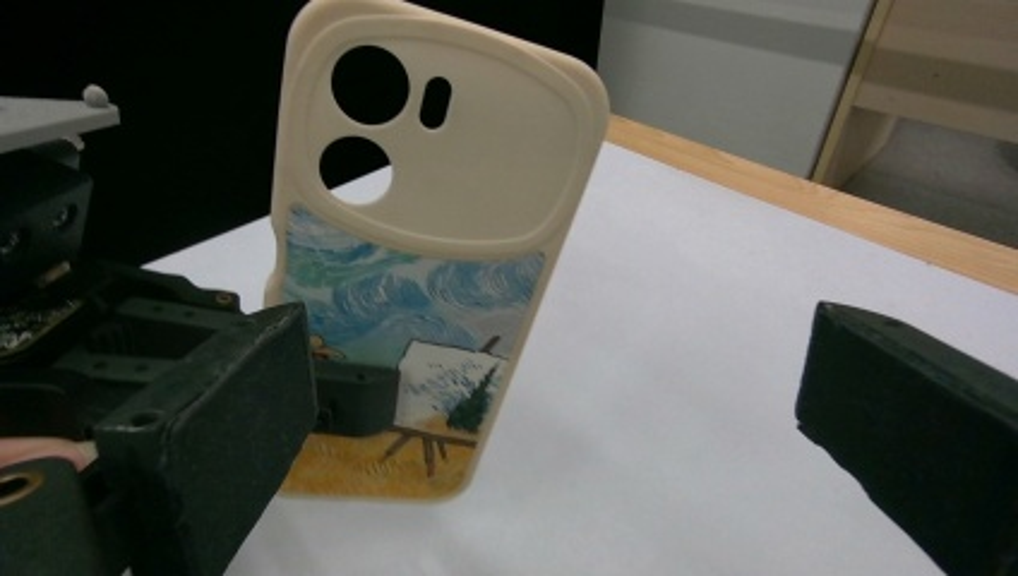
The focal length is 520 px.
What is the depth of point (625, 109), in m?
1.75
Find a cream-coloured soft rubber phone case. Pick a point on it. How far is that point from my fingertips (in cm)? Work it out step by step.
Where the fingertips would meet: at (549, 317), depth ~ 11.2 cm
Cream-coloured soft rubber phone case: at (414, 267), depth ~ 14.6 cm
Ahead = object depth - fingertip depth = 14.6 - 11.2 = 3.4 cm
Right of the fingertips ~ -3.5 cm
Down from the fingertips ~ -1.2 cm
Straight-line distance = sqrt(ahead**2 + right**2 + down**2) = sqrt(3.4**2 + (-3.5)**2 + (-1.2)**2) = 5.0 cm
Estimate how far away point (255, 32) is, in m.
0.89
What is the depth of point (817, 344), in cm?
8.7
